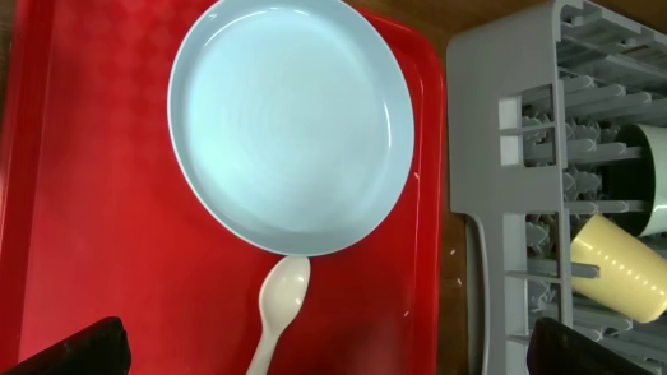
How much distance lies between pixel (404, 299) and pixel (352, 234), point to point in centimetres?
8.7 centimetres
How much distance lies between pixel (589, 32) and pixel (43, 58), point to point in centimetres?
40.6 centimetres
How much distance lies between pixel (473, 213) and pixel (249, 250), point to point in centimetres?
19.9 centimetres
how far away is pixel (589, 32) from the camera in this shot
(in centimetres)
35.5 centimetres
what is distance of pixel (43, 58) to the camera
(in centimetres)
22.2 centimetres
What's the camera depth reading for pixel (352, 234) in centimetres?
30.0 centimetres
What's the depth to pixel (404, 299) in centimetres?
34.5 centimetres
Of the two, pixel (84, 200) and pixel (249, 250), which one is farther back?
Pixel (249, 250)
